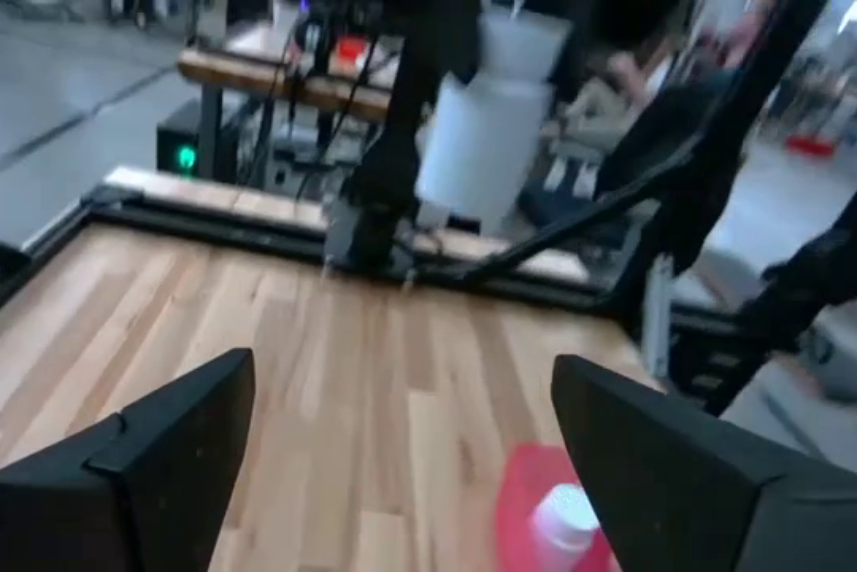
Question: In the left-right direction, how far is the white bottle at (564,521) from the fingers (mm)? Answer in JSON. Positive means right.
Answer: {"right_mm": 124}

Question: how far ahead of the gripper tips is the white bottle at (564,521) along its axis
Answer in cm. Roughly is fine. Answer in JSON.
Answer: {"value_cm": 18}

